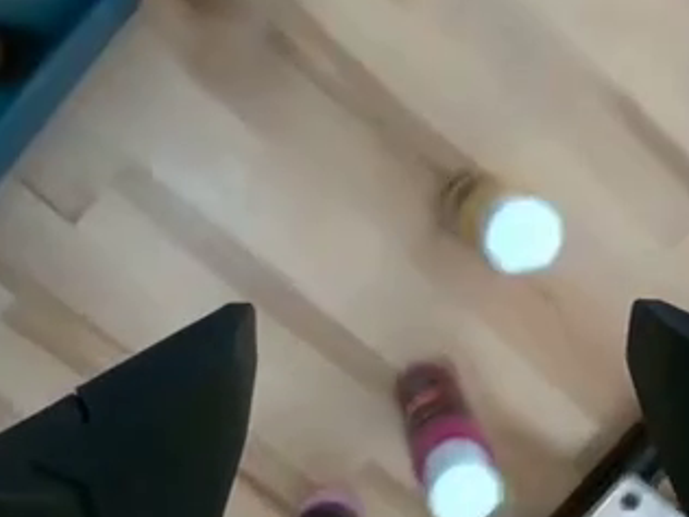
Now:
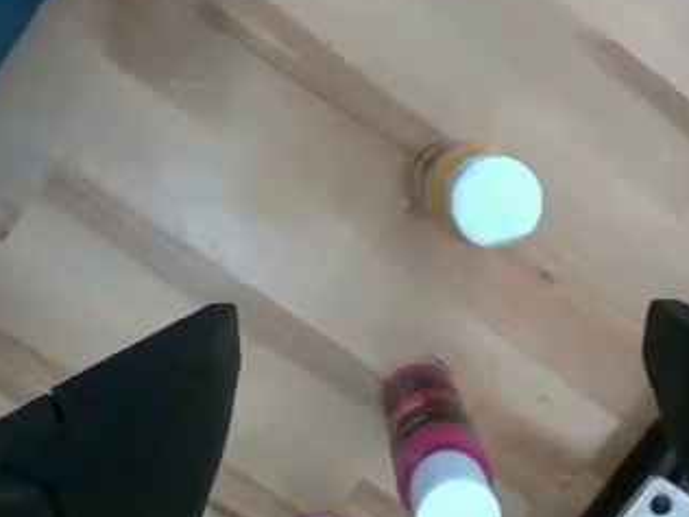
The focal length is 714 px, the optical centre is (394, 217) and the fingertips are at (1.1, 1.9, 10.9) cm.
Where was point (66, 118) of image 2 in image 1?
[141, 121]
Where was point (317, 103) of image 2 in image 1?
[362, 127]
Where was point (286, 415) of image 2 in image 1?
[310, 398]
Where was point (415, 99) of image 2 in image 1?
[450, 130]
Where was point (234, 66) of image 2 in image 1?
[291, 88]
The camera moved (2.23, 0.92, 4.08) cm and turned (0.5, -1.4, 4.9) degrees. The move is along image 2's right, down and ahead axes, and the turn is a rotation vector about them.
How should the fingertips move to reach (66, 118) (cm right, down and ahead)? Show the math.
Match in image 1: (141, 121)
Lens distortion: small
Without the rotation = (141, 121) rotated by (-0.5, 1.4, -4.9) degrees = (154, 149)
Parallax in x = 154 - 66 = 88 px
Pixels from centre = 154 - 394 = -240 px
Depth = (focal length * move right - pixels from centre * move ahead) / parallax = (714 * 2.23 - (-240) * 4.08) / 88 = (1592.22 - (-979.2)) / 88 = 2571.42 / 88 = 29.2 cm
Right of the camera = (x - centre x) * depth / focal length = (66 - 394) * 29.2 / 714 = -13.4 cm
Down from the camera = (y - centre y) * depth / focal length = (118 - 217) * 29.2 / 714 = -4.0 cm
Offset = (right, down, depth) - fingertips = (-13.4, -4.0, 29.2) - (1.1, 1.9, 10.9) = (-14.5, -5.9, 18.3) cm
Between the fingers? no
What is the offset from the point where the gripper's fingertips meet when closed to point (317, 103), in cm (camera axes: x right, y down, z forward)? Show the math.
Match in image 1: (362, 127)
Lens distortion: small
Without the rotation = (362, 127) rotated by (-0.5, 1.4, -4.9) degrees = (372, 136)
Parallax in x = 372 - 317 = 55 px
Pixels from centre = 372 - 394 = -22 px
Depth = (focal length * move right - pixels from centre * move ahead) / parallax = (714 * 2.23 - (-22) * 4.08) / 55 = (1592.22 - (-89.76)) / 55 = 1681.98 / 55 = 30.6 cm
Right of the camera = (x - centre x) * depth / focal length = (317 - 394) * 30.6 / 714 = -3.3 cm
Down from the camera = (y - centre y) * depth / focal length = (103 - 217) * 30.6 / 714 = -4.9 cm
Offset = (right, down, depth) - fingertips = (-3.3, -4.9, 30.6) - (1.1, 1.9, 10.9) = (-4.4, -6.8, 19.7) cm
Between the fingers? no
